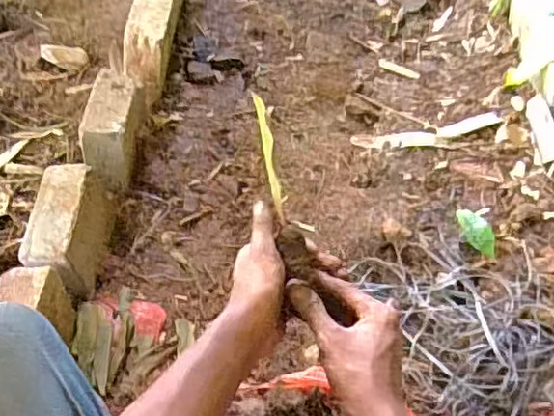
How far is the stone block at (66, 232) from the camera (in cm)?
96.3
